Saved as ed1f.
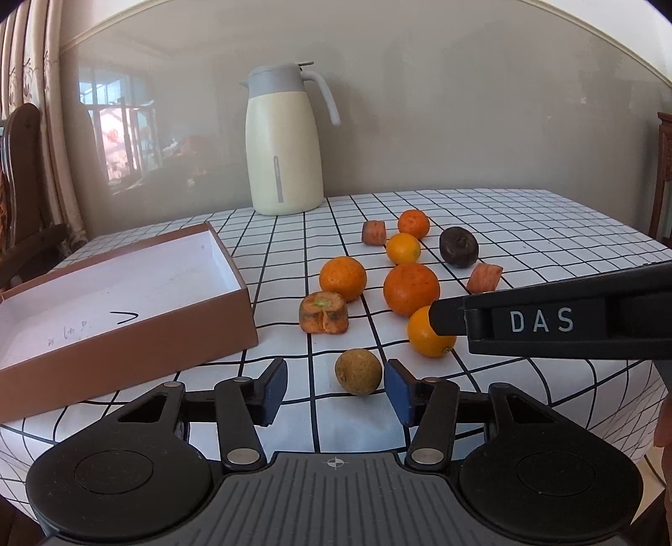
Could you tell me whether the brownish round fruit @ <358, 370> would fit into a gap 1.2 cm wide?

Nope

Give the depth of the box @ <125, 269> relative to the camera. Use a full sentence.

The camera is separated from the box @ <125, 269> by 32.4 cm.

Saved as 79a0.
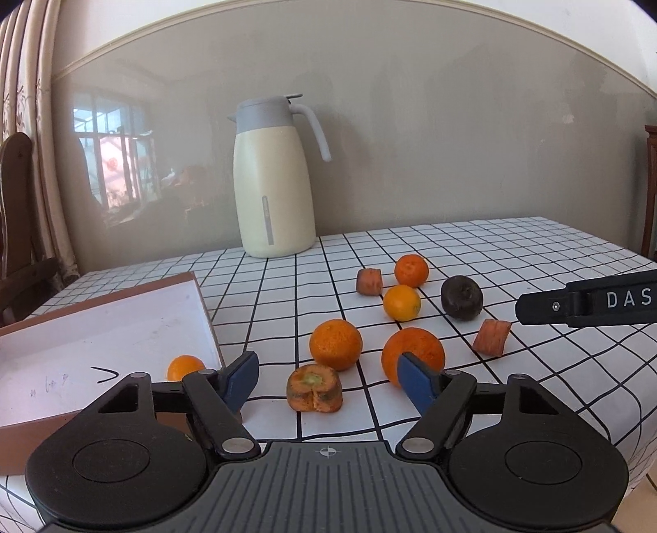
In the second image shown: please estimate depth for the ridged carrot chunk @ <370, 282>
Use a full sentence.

The camera's distance to the ridged carrot chunk @ <370, 282> comes out to 32.7 cm.

